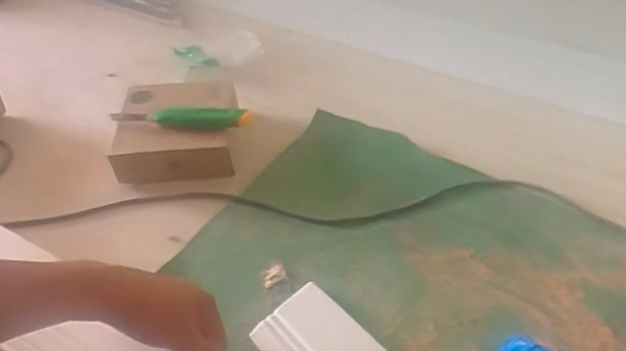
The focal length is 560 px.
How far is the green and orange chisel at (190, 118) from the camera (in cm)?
81.0
